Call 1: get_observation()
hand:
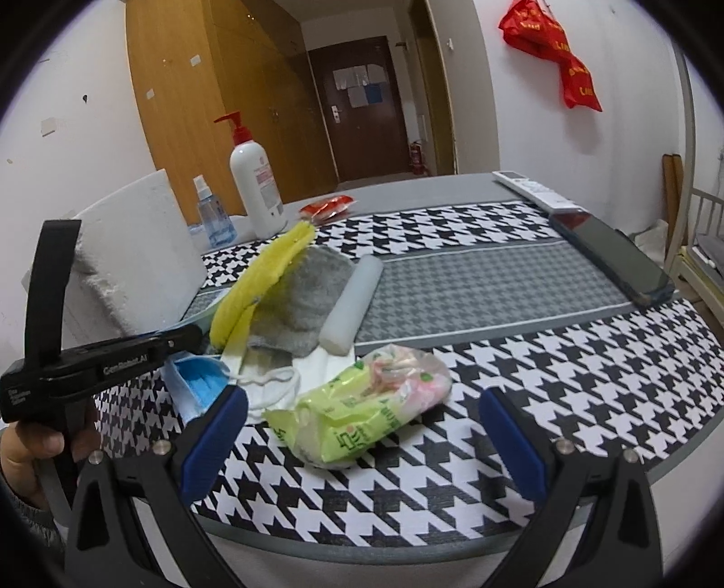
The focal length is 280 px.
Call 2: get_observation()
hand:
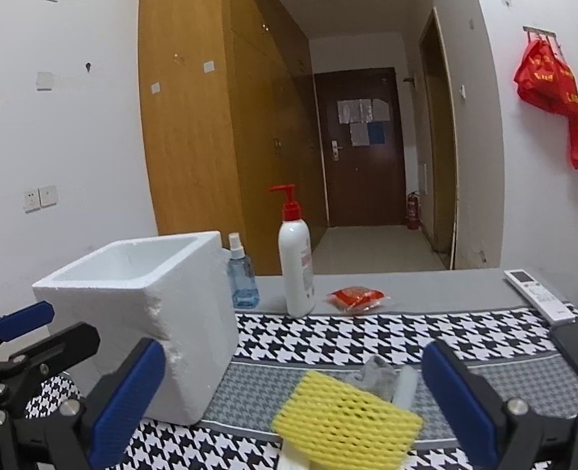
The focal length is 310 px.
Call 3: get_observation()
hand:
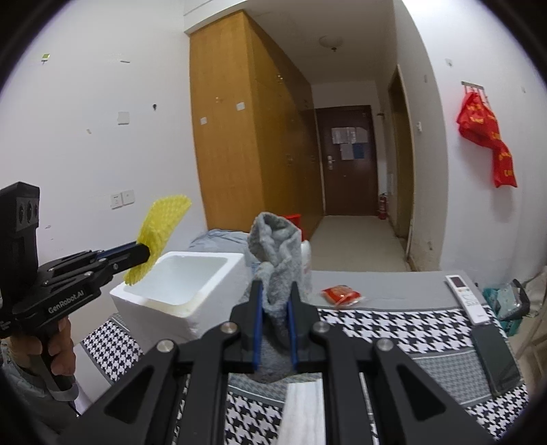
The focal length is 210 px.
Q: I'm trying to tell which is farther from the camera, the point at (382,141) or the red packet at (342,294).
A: the point at (382,141)
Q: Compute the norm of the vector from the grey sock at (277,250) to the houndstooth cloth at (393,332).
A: about 0.332 metres
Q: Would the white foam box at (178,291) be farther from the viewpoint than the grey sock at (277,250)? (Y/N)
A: Y
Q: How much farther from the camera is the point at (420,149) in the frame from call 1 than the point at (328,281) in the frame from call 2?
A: 2.547 metres
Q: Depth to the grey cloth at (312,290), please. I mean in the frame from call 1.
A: about 0.189 metres
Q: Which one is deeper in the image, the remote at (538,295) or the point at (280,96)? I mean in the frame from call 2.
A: the point at (280,96)
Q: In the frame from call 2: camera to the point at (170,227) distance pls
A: about 1.732 metres
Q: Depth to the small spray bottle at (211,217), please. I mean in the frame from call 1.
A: about 0.394 metres
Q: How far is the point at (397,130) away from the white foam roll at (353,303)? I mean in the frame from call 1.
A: about 3.787 metres
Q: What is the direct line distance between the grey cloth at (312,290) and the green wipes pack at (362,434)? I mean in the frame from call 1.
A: about 0.111 metres
